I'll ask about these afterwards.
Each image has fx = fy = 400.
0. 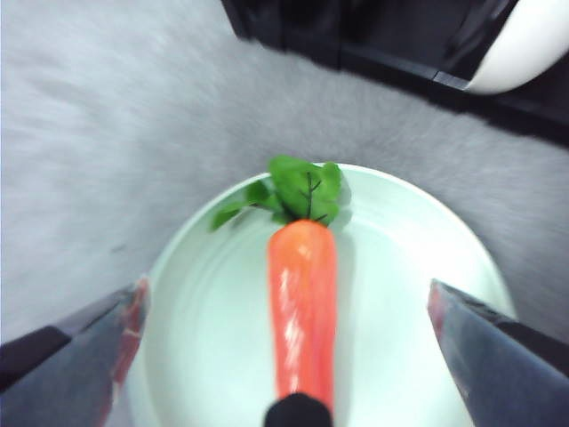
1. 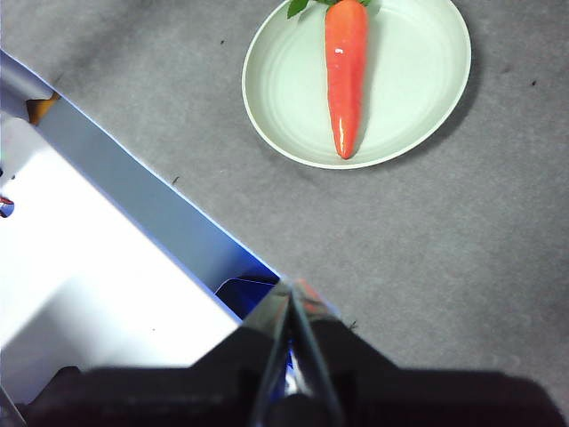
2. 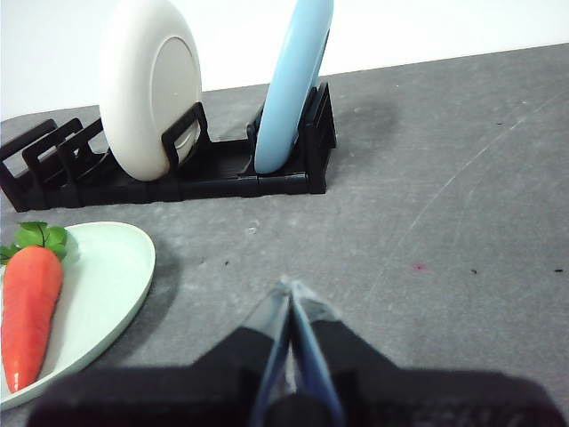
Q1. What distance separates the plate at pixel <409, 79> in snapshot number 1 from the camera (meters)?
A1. 0.356

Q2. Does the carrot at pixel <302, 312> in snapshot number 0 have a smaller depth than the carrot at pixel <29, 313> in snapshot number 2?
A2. Yes

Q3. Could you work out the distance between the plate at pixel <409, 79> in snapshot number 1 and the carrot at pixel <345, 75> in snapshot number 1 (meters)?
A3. 0.060

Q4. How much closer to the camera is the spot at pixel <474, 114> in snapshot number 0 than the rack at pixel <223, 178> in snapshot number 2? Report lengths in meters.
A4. 0.171

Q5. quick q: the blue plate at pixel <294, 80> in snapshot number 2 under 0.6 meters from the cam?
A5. Yes

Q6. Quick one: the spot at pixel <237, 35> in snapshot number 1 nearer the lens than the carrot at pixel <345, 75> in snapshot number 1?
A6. No

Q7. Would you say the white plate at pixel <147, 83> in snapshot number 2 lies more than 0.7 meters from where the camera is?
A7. No

